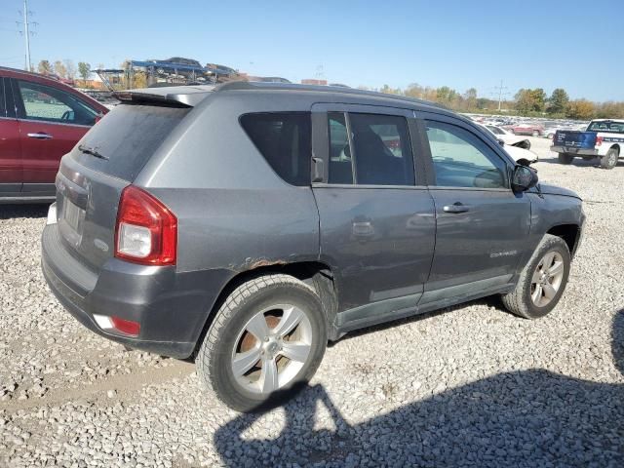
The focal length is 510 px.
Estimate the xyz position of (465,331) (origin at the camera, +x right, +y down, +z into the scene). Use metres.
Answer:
(1.29, 0.82, 4.29)

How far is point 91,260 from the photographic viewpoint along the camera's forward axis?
2.76 meters

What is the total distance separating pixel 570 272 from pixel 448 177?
3287mm

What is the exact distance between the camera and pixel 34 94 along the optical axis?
20.7ft

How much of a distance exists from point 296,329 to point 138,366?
1138 mm

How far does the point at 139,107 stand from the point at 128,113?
98 mm

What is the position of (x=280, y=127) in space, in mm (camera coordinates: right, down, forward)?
(-183, -617, 2961)

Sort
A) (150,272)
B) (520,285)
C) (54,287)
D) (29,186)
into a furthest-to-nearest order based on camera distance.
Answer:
(29,186)
(520,285)
(54,287)
(150,272)

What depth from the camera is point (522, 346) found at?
4121mm

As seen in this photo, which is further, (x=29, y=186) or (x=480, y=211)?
(x=29, y=186)

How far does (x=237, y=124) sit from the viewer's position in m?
2.79

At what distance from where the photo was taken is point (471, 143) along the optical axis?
392 cm

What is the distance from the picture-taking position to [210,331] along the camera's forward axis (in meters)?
2.78

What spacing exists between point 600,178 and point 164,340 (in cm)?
1697

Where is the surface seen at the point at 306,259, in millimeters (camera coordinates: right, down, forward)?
(-31, 148, 2932)

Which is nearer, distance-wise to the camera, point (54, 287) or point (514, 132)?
point (54, 287)

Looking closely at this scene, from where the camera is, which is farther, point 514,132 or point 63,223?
point 514,132

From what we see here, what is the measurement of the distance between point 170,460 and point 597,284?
199 inches

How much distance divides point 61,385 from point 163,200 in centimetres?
149

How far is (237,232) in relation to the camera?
2.67 meters

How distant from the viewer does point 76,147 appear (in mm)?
3385

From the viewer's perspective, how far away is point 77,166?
10.2ft

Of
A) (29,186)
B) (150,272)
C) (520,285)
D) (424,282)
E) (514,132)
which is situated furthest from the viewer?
(514,132)
